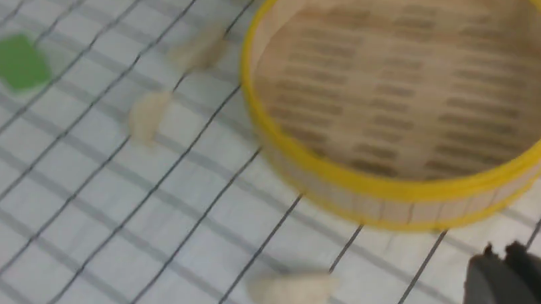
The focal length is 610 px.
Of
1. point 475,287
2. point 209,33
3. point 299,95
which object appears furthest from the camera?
point 209,33

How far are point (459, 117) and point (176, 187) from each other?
21.1cm

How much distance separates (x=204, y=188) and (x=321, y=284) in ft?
0.385

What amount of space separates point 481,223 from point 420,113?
0.086 meters

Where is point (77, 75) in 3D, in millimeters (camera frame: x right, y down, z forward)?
(-168, -67, 529)

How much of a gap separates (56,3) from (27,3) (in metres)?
0.031

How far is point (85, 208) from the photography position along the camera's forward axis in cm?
45.5

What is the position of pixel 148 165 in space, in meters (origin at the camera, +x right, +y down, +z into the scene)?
(-0.094, 0.010, 0.468)

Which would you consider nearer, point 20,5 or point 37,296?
point 37,296

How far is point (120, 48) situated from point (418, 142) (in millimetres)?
277

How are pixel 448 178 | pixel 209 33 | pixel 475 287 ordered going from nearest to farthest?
pixel 475 287, pixel 448 178, pixel 209 33

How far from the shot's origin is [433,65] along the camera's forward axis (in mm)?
452

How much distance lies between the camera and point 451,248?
40.3cm

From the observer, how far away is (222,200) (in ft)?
1.453

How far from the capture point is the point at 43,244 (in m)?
0.445

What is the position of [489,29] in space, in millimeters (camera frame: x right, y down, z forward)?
(166, -93, 464)

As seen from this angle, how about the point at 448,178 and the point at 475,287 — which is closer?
the point at 475,287

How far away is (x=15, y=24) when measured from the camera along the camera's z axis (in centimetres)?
57.4

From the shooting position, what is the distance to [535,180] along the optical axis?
0.422 m

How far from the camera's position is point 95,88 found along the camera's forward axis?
20.35 inches

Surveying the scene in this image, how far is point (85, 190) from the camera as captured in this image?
464 mm

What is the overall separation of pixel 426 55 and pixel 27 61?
339mm

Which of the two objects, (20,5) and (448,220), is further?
(20,5)
